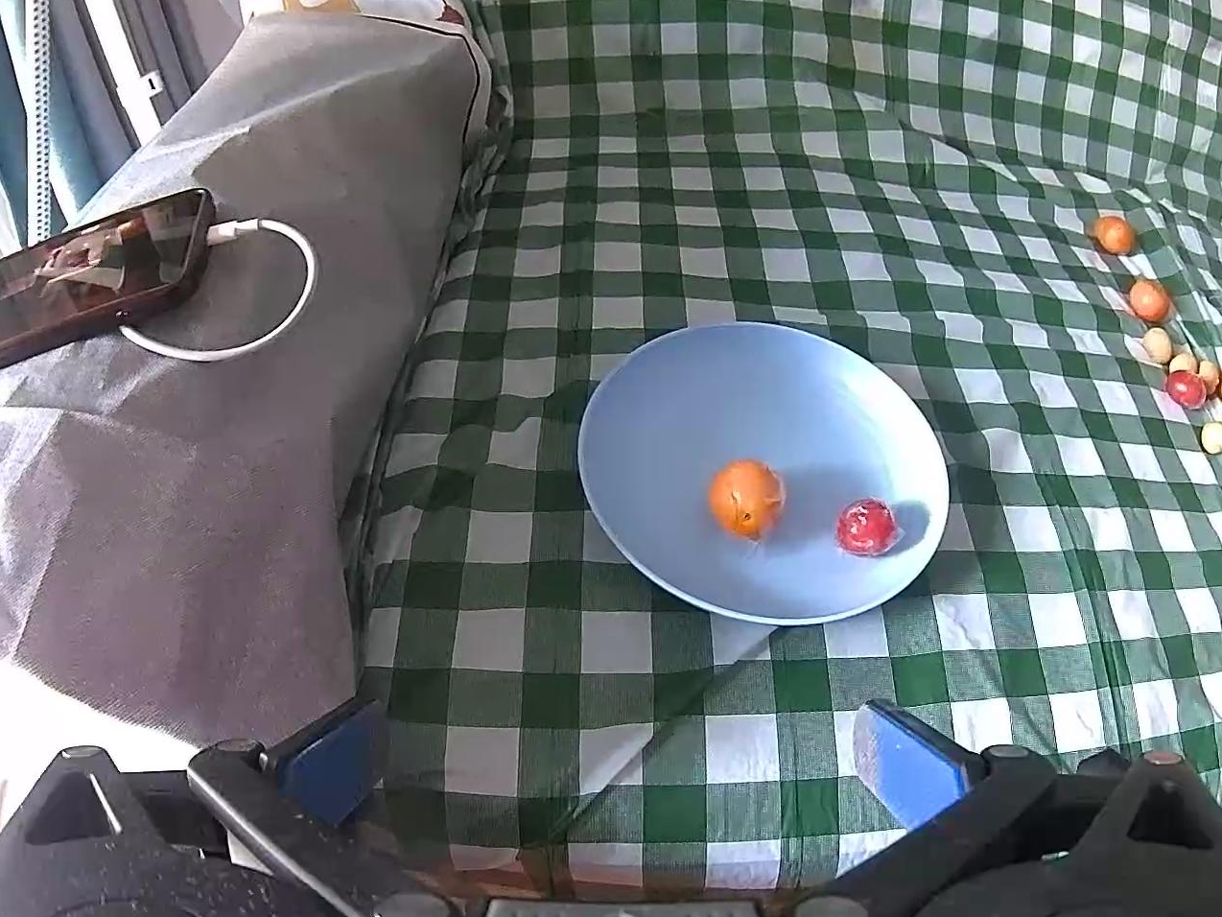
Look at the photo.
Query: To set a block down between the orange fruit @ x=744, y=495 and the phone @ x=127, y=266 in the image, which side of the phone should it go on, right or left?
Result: right
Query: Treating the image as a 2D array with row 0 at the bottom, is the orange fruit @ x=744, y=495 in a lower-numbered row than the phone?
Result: yes
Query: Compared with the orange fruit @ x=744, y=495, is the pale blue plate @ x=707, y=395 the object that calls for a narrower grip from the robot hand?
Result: no
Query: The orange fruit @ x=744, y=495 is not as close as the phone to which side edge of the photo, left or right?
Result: left
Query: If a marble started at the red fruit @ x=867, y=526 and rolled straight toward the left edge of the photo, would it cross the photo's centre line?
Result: yes
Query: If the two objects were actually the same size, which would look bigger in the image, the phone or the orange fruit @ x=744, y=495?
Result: the phone
